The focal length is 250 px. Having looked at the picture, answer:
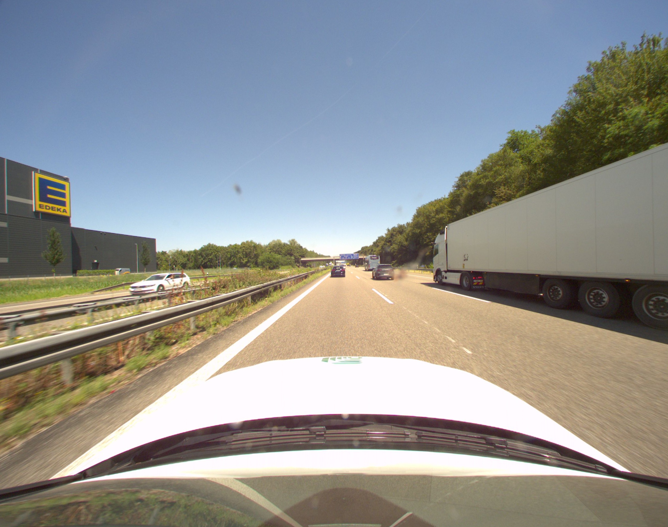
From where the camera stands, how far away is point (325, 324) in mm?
6502

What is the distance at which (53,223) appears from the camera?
6720 centimetres

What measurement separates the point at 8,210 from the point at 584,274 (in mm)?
99136

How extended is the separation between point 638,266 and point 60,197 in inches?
4193

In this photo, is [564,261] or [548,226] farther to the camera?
[548,226]

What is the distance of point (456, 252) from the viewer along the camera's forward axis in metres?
14.8

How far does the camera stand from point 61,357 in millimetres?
2817

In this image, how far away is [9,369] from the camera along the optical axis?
7.95 ft

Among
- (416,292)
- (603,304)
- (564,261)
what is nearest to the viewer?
(603,304)

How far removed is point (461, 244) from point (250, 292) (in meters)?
11.6

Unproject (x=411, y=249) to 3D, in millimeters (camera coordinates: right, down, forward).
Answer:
(19453, -3164, 66250)

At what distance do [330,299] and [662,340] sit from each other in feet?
29.7

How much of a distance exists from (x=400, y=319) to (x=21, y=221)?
313 feet

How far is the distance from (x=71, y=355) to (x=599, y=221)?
1094 centimetres

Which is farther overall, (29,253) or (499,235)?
(29,253)

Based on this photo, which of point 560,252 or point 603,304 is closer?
point 603,304

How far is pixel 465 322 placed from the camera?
254 inches

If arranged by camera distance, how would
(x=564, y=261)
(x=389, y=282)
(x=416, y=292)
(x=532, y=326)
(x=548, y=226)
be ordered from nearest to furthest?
(x=532, y=326) → (x=564, y=261) → (x=548, y=226) → (x=416, y=292) → (x=389, y=282)

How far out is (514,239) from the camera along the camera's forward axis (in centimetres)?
986

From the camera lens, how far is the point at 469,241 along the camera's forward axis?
43.7 ft

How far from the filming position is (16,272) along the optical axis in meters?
59.2

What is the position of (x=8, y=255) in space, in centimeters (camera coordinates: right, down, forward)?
(-7648, -144, 5796)

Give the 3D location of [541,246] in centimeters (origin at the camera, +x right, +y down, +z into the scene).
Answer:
(694, -52, 855)
